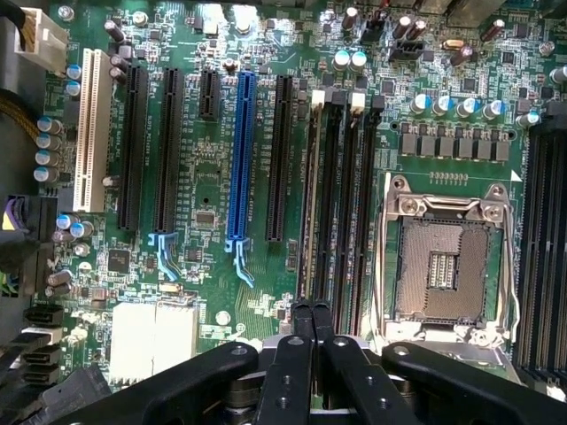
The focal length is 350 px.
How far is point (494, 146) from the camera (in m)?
0.191
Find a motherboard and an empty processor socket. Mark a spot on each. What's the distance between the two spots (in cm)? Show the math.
Motherboard: pixel (204, 186), depth ≈ 19.7 cm
Empty processor socket: pixel (443, 257), depth ≈ 19.5 cm
Difference in the image plane ≈ 14.1 cm
Depth difference = 19.7 - 19.5 = 0.2 cm
Distance = √(difference in the image plane² + depth difference²) = √(14.1² + 0.2²) = 14.1 cm
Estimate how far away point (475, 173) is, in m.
0.196
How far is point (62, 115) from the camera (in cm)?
19.6
